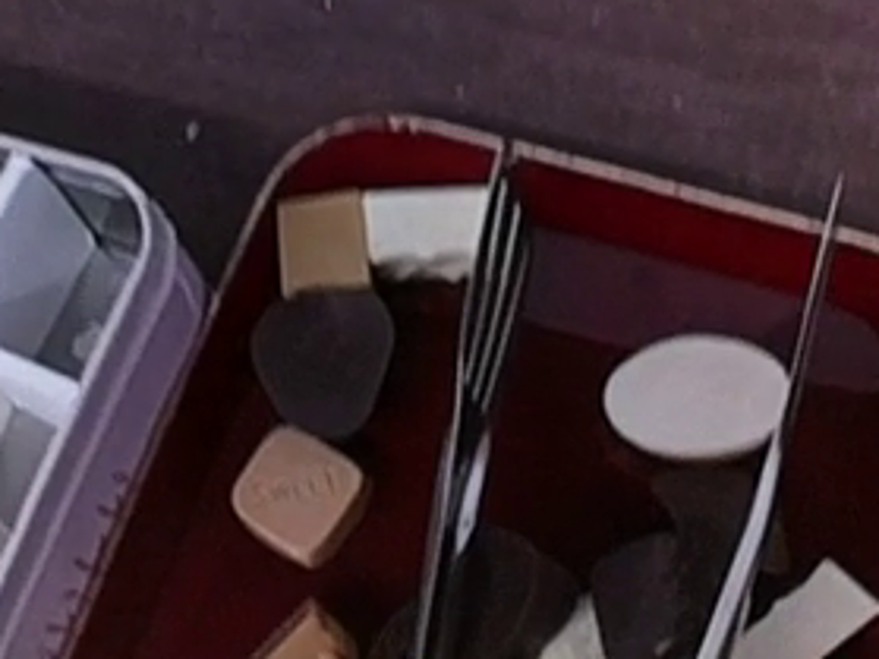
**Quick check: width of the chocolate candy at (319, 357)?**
~3.0 cm.

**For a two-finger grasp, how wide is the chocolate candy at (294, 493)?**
~2.7 cm.

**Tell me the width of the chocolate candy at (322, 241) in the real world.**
~2.0 cm.

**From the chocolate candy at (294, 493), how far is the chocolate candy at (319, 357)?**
~3.0 cm.

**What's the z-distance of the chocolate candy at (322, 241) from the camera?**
~24.2 cm.

